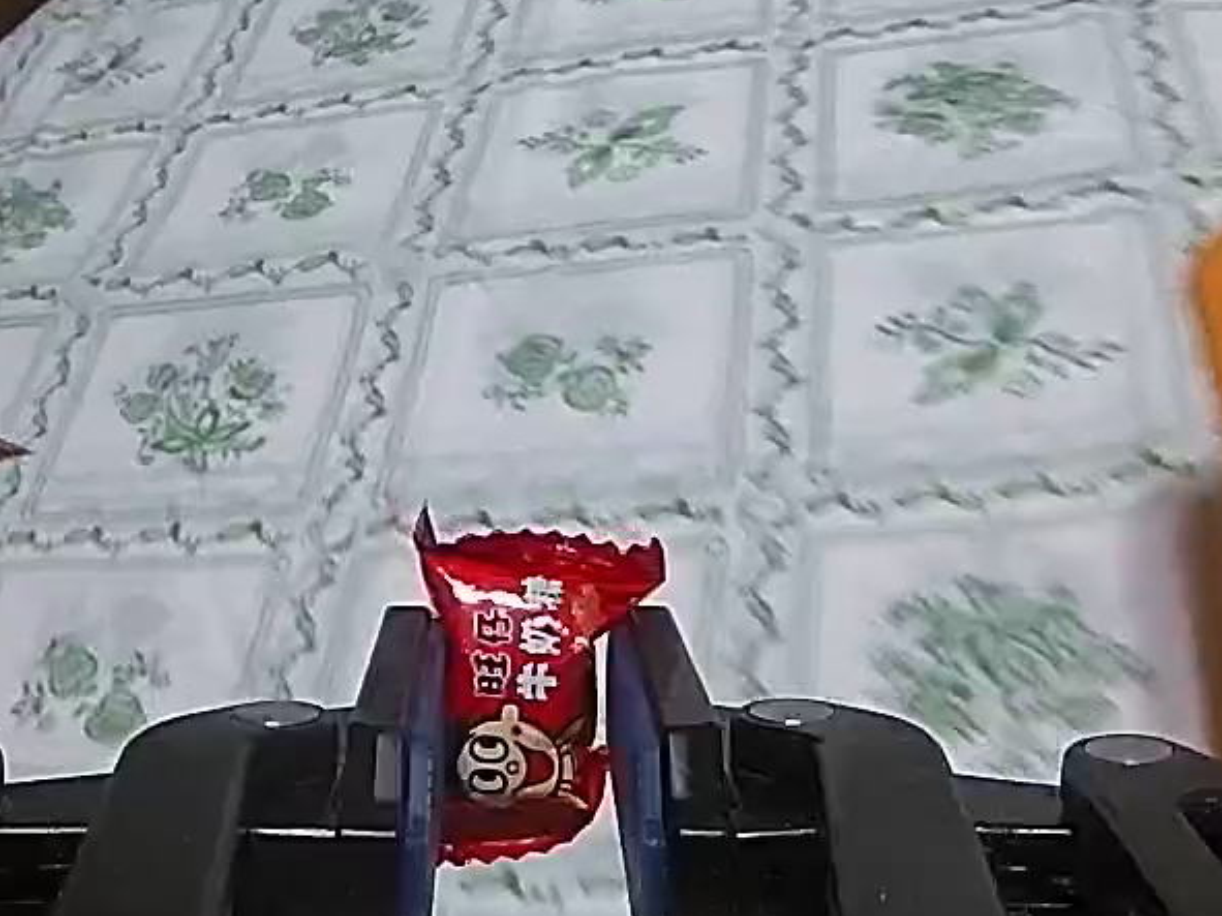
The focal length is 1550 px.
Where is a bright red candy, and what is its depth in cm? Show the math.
Position in the image: (530, 687)
Endpoints: (538, 532), (562, 845)
Size in pixels = sqrt((562 - 538)**2 + (845 - 532)**2) = 314 px
True size ~ 2.8 cm
Depth = focal length * true size / size in pixels = 1550 * 2.8 / 314 = 13.8 cm
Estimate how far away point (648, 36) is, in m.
0.464
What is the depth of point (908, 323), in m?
0.346
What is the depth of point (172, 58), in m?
0.539
